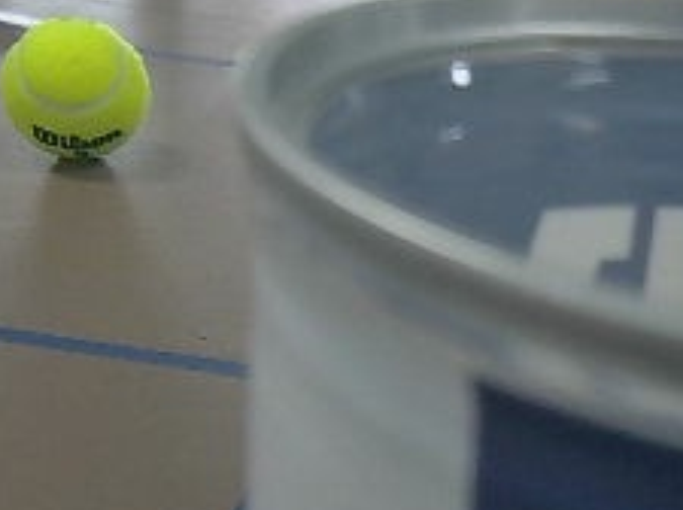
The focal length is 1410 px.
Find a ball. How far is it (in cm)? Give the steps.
Pixel: (77, 92)
Edge pixels: (27, 135), (123, 38)
Size in the image = sqrt((123 - 27)^2 + (135 - 38)^2) = 136 px
Real size ≈ 6.5 cm
Depth = focal length * real size / size in the image = 1410 * 6.5 / 136 = 67.4 cm
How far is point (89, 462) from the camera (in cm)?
44.8
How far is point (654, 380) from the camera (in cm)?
10.9
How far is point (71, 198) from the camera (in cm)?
64.7
